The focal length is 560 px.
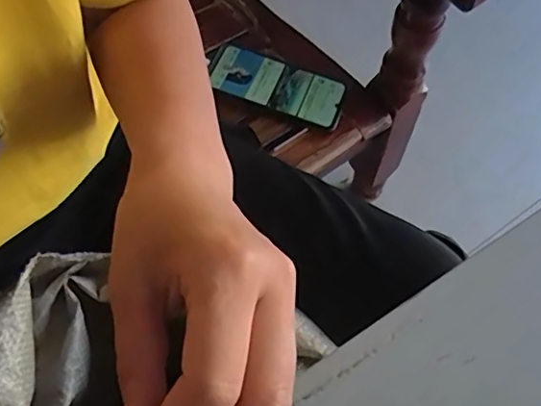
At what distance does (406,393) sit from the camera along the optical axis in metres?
0.281

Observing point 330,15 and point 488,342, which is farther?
point 330,15

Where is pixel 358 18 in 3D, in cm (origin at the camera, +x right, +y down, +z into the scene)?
(18.9, -39.3, 119.3)

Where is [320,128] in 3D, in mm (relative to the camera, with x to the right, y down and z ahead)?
(59, -88, 661)

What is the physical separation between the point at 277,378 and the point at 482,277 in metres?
0.178

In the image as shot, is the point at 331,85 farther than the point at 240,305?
Yes

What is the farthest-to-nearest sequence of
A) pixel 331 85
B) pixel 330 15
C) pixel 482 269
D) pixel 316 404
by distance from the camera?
1. pixel 330 15
2. pixel 331 85
3. pixel 482 269
4. pixel 316 404

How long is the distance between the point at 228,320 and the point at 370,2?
3.586 feet

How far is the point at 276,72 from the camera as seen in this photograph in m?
0.692

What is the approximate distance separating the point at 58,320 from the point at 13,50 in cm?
22.9

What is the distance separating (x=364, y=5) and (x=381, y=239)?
2.849ft

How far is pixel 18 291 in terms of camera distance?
395 mm

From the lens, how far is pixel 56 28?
0.953 feet

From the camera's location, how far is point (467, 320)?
0.298 meters

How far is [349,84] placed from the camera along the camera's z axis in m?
0.714

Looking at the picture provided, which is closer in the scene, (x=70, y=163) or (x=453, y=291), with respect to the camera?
(x=453, y=291)

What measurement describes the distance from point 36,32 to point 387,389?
0.842ft

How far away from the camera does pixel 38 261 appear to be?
0.422 meters

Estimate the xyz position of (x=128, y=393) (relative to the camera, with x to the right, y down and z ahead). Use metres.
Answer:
(-0.050, 0.067, 0.195)

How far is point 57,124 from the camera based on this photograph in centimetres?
35.1

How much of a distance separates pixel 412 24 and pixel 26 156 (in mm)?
408

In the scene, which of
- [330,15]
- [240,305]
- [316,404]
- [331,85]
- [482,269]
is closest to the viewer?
[240,305]

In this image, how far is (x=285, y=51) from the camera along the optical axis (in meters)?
0.760
